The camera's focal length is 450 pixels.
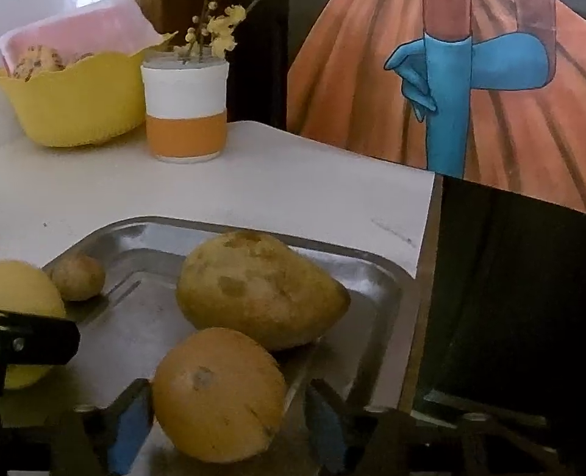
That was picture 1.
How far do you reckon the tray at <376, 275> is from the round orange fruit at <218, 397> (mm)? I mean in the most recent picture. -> It comes to 150 millimeters.
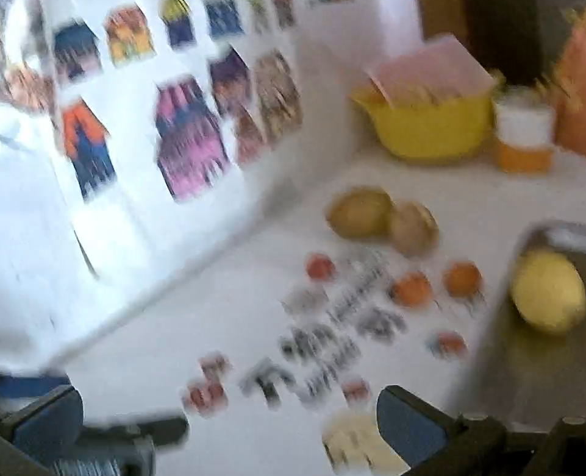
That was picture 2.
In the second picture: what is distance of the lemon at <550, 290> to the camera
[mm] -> I'd estimate 295 millimeters.
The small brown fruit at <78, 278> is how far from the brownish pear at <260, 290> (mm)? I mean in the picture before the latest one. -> 111 millimeters or so.
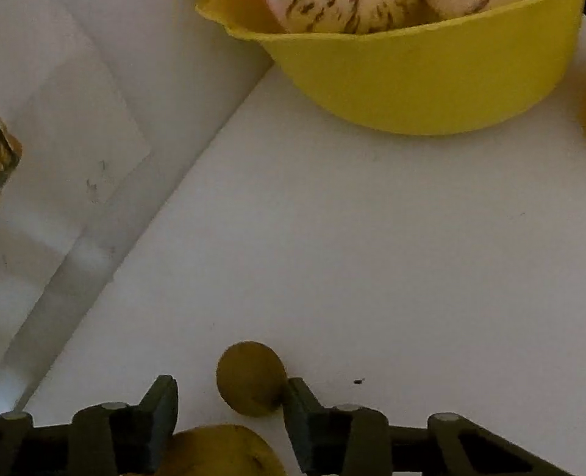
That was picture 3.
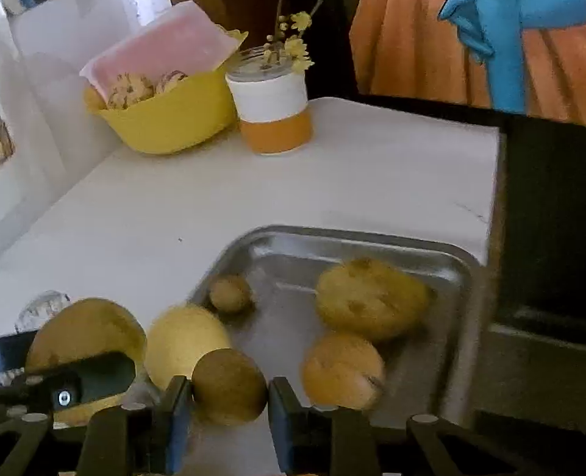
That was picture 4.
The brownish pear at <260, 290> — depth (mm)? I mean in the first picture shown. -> Approximately 178 millimeters.
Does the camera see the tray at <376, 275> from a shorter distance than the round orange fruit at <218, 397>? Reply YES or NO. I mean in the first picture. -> NO
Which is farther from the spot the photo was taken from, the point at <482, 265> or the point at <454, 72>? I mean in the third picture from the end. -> The point at <454, 72> is the more distant one.
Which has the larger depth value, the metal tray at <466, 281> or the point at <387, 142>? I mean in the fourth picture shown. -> Farther: the point at <387, 142>
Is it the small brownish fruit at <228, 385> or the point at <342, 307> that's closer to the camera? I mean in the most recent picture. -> Pretty sure it's the small brownish fruit at <228, 385>.
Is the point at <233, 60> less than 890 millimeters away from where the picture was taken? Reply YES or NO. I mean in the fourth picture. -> YES
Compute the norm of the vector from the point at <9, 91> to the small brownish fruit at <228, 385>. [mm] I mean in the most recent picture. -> About 479 millimeters.
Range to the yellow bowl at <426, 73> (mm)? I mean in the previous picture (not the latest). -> Its depth is about 163 millimeters.
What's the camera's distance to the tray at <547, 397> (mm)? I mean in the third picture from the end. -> It's roughly 262 millimeters from the lens.
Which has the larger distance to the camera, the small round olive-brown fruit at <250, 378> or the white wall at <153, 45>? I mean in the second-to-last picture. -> The white wall, I'd say.
